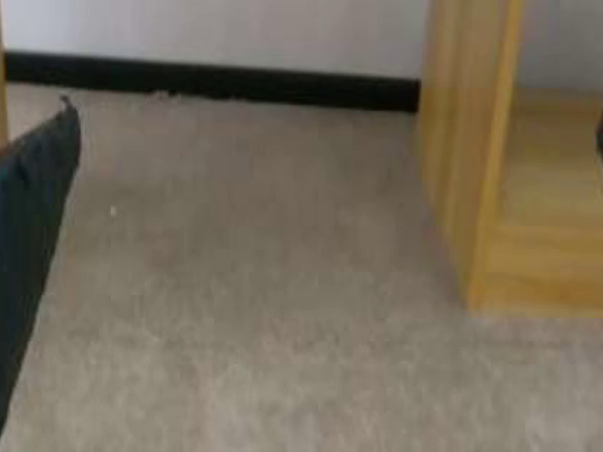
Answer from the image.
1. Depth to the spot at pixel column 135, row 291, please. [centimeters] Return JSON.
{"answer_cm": 83.8}
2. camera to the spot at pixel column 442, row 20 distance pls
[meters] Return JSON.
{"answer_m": 1.007}
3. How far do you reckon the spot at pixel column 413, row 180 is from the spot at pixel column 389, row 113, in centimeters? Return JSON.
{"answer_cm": 20.8}
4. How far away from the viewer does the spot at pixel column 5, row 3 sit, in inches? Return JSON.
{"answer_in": 47.1}
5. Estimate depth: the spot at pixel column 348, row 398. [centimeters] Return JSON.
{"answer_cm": 74.0}
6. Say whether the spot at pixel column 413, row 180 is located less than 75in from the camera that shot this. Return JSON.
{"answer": true}
